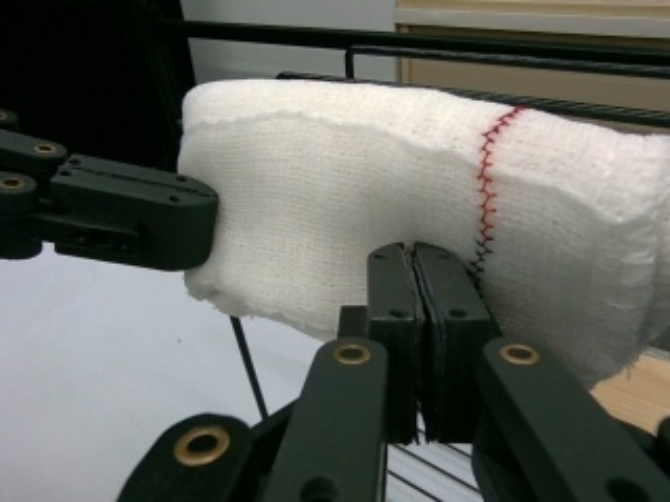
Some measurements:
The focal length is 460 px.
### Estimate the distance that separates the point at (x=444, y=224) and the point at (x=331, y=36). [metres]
Approx. 1.112 metres

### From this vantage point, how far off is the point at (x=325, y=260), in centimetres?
Approx. 12.9 centimetres

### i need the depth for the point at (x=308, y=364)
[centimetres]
Approx. 40.1 centimetres

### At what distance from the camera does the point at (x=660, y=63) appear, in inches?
Approx. 29.3 inches

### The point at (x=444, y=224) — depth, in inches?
Approx. 4.0 inches

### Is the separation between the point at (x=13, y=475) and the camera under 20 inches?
Yep

